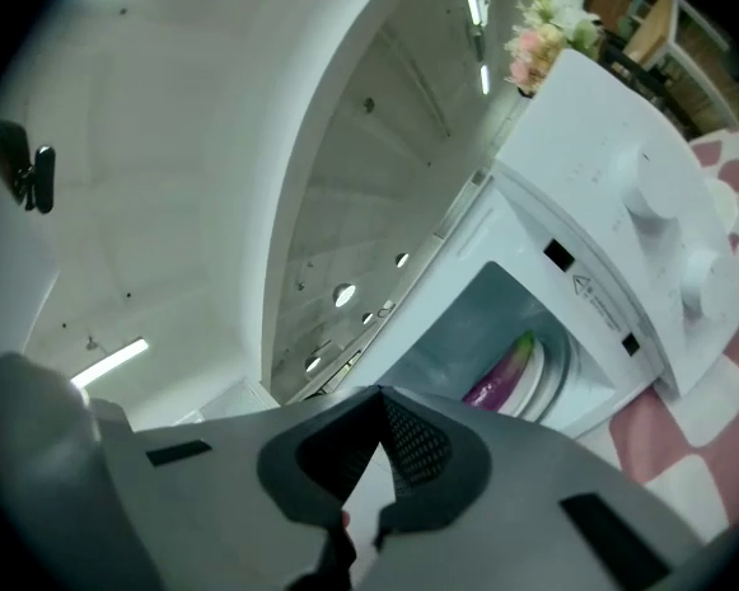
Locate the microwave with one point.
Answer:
[636, 150]

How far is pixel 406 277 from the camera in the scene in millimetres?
5347

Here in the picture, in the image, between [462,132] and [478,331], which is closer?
[478,331]

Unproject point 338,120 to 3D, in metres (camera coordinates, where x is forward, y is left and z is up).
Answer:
(1.652, 0.363, 1.897)

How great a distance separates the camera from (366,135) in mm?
2038

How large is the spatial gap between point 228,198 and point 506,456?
2209 millimetres

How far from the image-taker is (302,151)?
3.407 feet

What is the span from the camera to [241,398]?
2.537 m

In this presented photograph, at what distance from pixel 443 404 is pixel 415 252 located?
517.2 centimetres

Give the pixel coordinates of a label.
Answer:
(588, 289)

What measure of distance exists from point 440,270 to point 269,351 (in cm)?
288.2

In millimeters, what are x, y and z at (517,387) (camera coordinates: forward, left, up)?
(214, -208, -132)

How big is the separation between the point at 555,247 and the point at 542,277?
0.074 feet

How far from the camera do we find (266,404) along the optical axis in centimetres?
262.9

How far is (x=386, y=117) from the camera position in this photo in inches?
78.03

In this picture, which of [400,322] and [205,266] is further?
[205,266]

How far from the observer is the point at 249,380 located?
2.701 meters

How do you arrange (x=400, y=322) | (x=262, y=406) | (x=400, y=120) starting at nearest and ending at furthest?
(x=400, y=322) → (x=400, y=120) → (x=262, y=406)

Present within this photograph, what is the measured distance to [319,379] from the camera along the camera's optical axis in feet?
15.202
